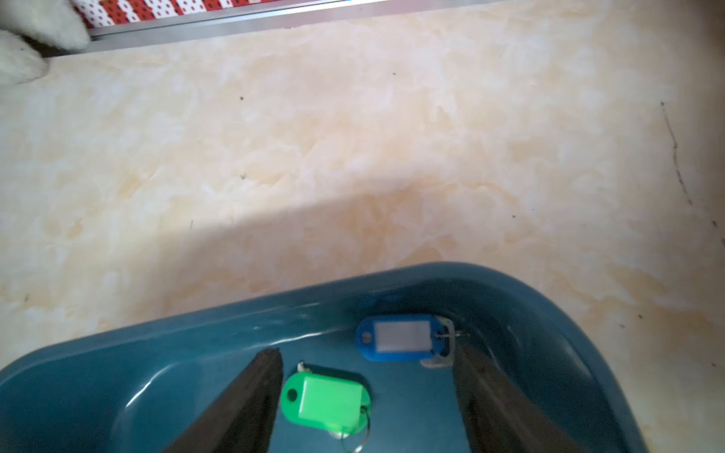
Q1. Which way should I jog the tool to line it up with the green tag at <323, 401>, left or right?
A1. left

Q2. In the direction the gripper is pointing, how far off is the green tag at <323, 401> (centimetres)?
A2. approx. 1.8cm

